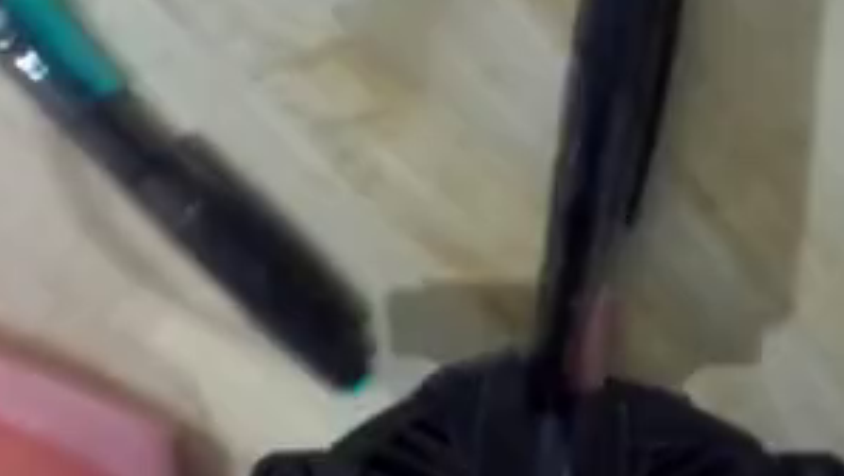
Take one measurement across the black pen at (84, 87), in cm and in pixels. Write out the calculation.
Actual span: about 1.4 cm
Opposite edges: (54, 118), (111, 60)
Apparent span = sqrt((111 - 54)^2 + (118 - 60)^2) = 81 px
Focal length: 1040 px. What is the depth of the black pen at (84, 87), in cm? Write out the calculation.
Distance = focal length * actual span / apparent span = 1040 * 1.4 / 81 = 18.0 cm
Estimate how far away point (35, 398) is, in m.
0.202
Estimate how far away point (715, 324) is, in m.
0.200
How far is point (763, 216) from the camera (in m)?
0.188
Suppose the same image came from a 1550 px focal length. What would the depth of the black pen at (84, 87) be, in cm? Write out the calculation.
Distance = focal length * actual span / apparent span = 1550 * 1.4 / 81 = 26.8 cm
